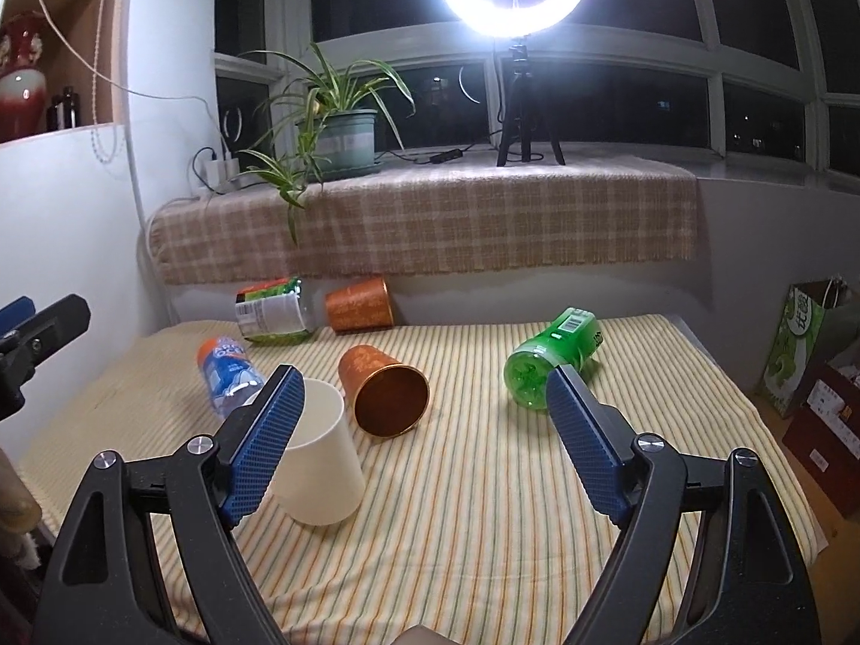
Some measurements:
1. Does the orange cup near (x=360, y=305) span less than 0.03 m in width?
no
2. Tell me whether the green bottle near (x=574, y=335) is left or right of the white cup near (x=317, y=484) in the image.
right
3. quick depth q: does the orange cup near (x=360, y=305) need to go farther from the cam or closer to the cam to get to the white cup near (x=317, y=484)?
closer
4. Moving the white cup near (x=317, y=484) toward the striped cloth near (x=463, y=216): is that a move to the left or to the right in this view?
right
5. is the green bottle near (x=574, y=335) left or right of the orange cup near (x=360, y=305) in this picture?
right
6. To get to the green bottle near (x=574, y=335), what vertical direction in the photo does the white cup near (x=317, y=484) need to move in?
up
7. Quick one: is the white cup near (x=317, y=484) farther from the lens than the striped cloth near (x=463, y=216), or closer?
closer
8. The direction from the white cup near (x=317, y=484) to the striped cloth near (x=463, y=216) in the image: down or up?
up
